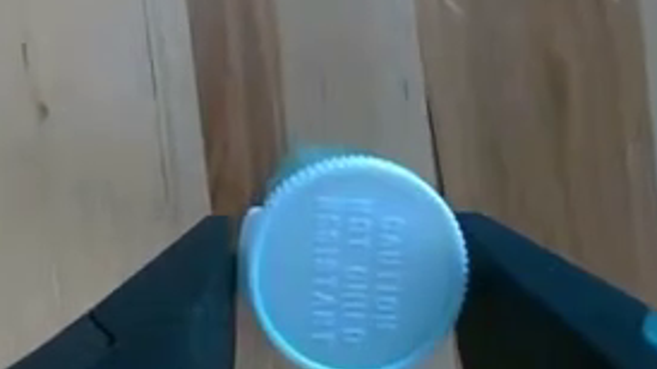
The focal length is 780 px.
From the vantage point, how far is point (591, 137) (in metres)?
0.155

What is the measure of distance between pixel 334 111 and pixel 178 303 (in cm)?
8.0

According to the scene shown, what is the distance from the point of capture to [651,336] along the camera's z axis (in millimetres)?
73

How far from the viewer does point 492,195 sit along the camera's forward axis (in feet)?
0.509

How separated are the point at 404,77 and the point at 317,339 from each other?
0.237ft

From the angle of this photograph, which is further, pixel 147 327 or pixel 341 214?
pixel 341 214

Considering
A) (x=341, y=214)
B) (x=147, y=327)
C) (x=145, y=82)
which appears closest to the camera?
(x=147, y=327)

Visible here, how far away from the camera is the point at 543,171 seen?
0.510ft

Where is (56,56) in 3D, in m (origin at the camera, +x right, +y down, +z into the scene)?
(-0.053, -0.025, 0.146)

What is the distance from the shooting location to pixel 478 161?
154 millimetres

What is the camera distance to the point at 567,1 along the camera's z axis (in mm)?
151

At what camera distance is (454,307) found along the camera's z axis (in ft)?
0.308

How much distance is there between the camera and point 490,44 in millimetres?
151

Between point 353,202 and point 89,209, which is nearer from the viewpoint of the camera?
point 353,202

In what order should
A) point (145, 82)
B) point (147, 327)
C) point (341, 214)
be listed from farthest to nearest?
point (145, 82) > point (341, 214) > point (147, 327)

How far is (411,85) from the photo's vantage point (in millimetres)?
151

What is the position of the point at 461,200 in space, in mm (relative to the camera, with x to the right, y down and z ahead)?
(26, 3, 155)

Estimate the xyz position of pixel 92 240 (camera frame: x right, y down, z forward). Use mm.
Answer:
(-46, 11, 151)

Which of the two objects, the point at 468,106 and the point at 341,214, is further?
the point at 468,106

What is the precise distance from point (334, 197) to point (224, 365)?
0.075 ft

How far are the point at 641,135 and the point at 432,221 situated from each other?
81 mm

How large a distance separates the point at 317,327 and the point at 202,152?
0.067 meters
